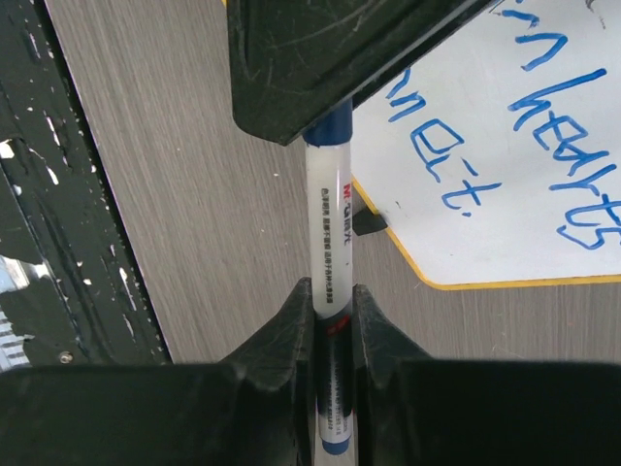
foreground pick, the spot at pixel [611, 345] vs the spot at pixel [69, 127]:
The spot at pixel [69, 127]
depth of the spot at pixel [61, 322]:
367 millimetres
larger camera distance the spot at pixel [90, 134] or the spot at pixel [217, 349]:
The spot at pixel [217, 349]
